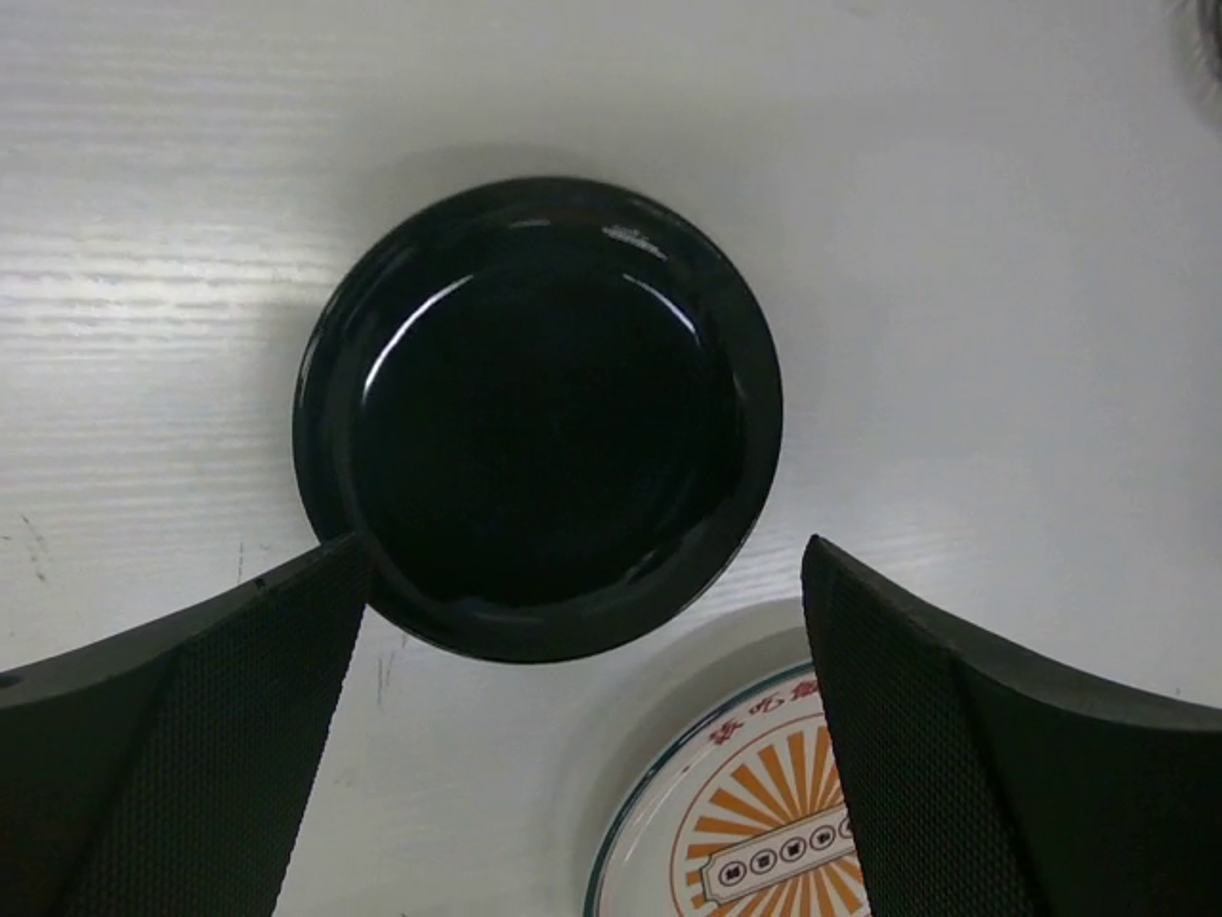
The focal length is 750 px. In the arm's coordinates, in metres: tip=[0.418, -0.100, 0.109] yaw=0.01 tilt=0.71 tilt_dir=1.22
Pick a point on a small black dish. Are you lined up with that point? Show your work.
Small black dish: at (537, 411)
Going straight down, the gripper lands at: (509, 456)
Error right in the picture ≈ 0.008 m
Error up in the picture ≈ 0.014 m
Picture right, in the arm's axes = (cos(yaw), sin(yaw)) = (cos(0.01), sin(0.01)) = (1.000, 0.010)
Picture up, in the arm's axes = (-sin(yaw), cos(yaw)) = (-0.010, 1.000)
Move = error right × picture right + error up × picture up = 0.008 × (1.000, 0.010) + 0.014 × (-0.010, 1.000) = (0.008, 0.014) m
Target = tip + move = (0.418, -0.100) + (0.008, 0.014) = (0.426, -0.086) m
Length of the move = √(0.008² + 0.014²) = 0.016 m
Lined up (within 0.02 m)? 0.016 < 0.02, so yes
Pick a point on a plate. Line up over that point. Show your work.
Plate: at (732, 830)
Going straight down, the gripper lands at: (509, 456)
Error right in the picture ≈ 0.088 m
Error up in the picture ≈ -0.163 m
Picture right, in the arm's axes = (cos(yaw), sin(yaw)) = (cos(0.01), sin(0.01)) = (1.000, 0.010)
Picture up, in the arm's axes = (-sin(yaw), cos(yaw)) = (-0.010, 1.000)
Move = error right × picture right + error up × picture up = 0.088 × (1.000, 0.010) + (-0.163) × (-0.010, 1.000) = (0.090, -0.162) m
Target = tip + move = (0.418, -0.100) + (0.090, -0.162) = (0.508, -0.262) m
Length of the move = √(0.090² + (-0.162)²) = 0.185 m
Lined up before the move (within 0.02 m)? 0.185 ≥ 0.02, so no
